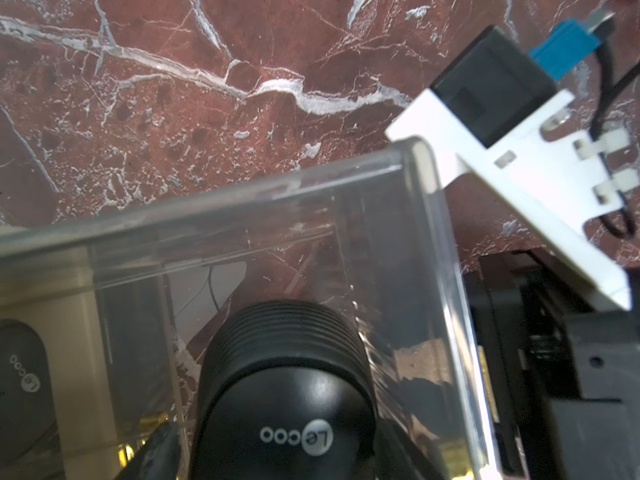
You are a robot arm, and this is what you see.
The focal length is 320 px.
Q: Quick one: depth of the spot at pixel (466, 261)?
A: 0.218 meters
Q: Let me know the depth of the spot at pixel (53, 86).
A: 0.192 meters
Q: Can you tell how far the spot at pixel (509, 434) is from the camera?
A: 0.124 meters
